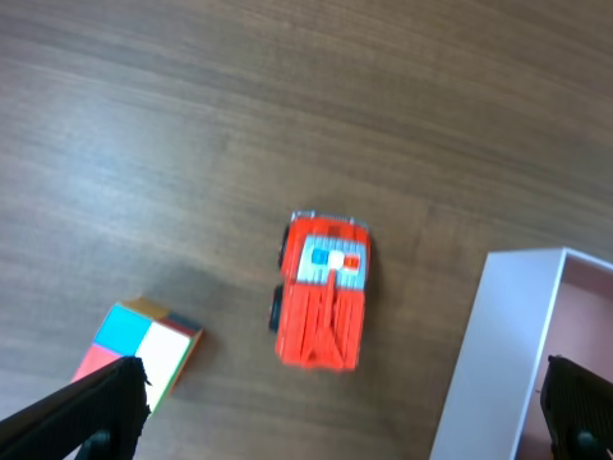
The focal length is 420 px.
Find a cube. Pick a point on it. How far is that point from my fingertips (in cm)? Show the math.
Where the fingertips would meet: pixel (342, 378), depth ~ 9.5 cm
Cube: pixel (146, 332), depth ~ 24.0 cm
Forward = object depth - fingertip depth = 24.0 - 9.5 = 14.5 cm
Right of the fingertips ~ -11.6 cm
Down from the fingertips ~ 2.5 cm
Distance = sqrt(forward**2 + right**2 + down**2) = sqrt(14.5**2 + (-11.6)**2 + 2.5**2) = 18.7 cm
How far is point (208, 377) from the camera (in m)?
0.290
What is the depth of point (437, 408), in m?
0.318
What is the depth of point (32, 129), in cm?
28.5
